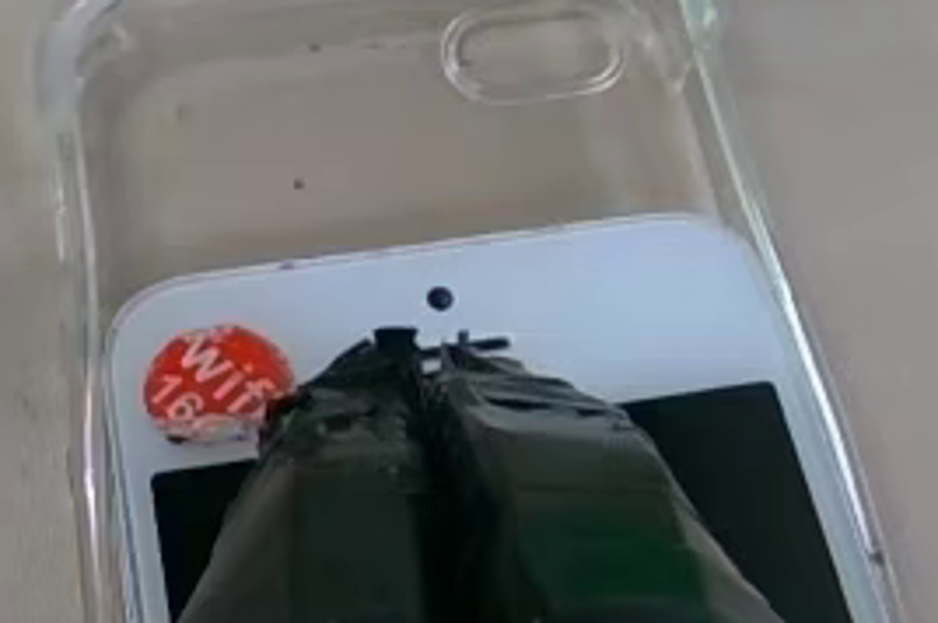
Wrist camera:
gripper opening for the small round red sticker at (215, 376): 1.1 cm.
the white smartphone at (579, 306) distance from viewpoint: 10.7 cm.
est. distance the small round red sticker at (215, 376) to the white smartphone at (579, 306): 2.9 cm.
